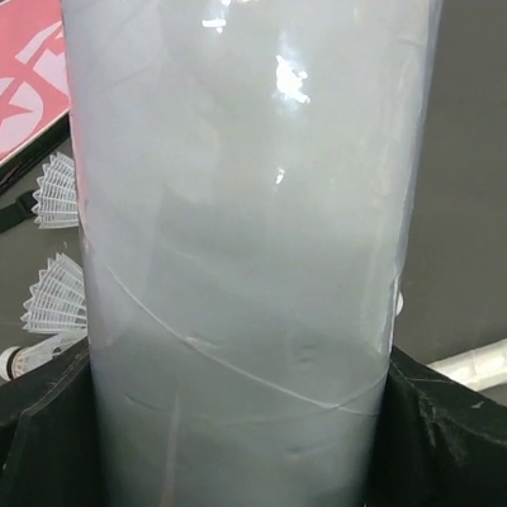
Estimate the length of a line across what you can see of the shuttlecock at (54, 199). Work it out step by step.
Real span ≈ 5.8 cm
Edge pixels: (51, 155), (57, 227)
Span in the image = sqrt((57 - 51)^2 + (227 - 155)^2) = 72 px
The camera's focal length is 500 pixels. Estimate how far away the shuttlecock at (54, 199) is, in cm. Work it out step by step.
Depth = focal length * real span / span in the image = 500 * 5.8 / 72 = 40.3 cm
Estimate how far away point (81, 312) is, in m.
0.36
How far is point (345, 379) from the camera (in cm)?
9.1
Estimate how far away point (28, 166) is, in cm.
45.7
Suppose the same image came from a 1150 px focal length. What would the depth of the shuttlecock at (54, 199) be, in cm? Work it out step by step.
Depth = focal length * real span / span in the image = 1150 * 5.8 / 72 = 92.6 cm
